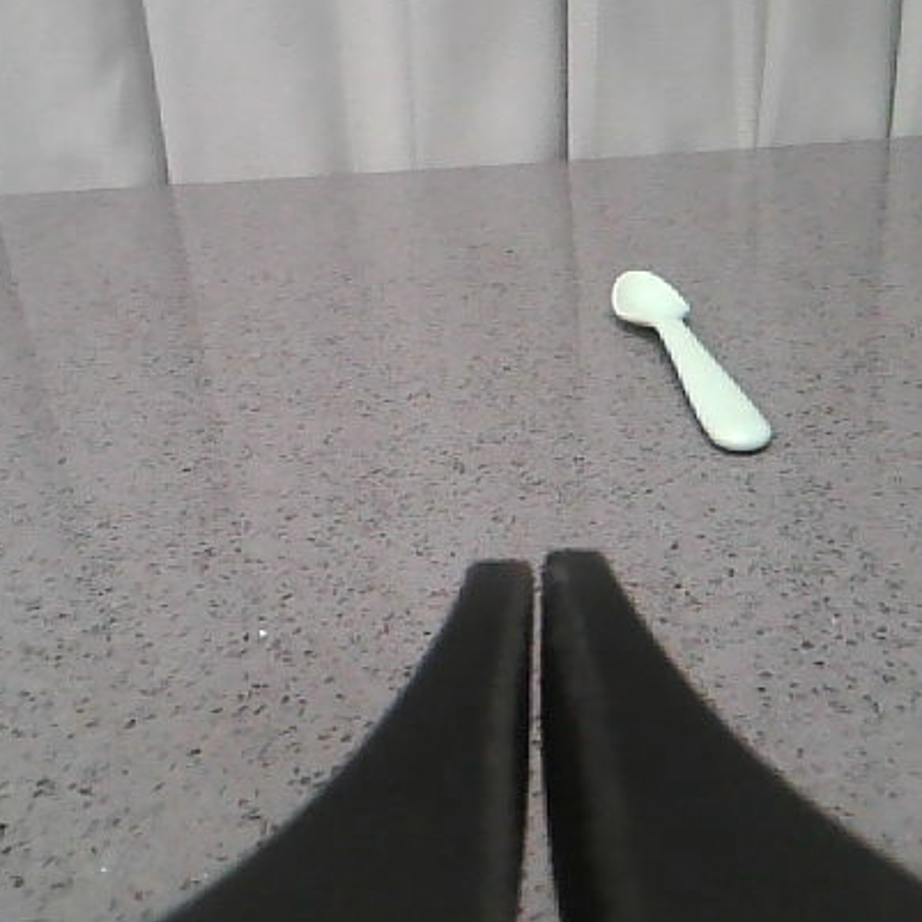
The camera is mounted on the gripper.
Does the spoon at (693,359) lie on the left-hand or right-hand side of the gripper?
Right.
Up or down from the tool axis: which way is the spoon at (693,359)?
Down.
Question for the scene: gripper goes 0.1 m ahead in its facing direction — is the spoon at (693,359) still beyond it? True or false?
True.
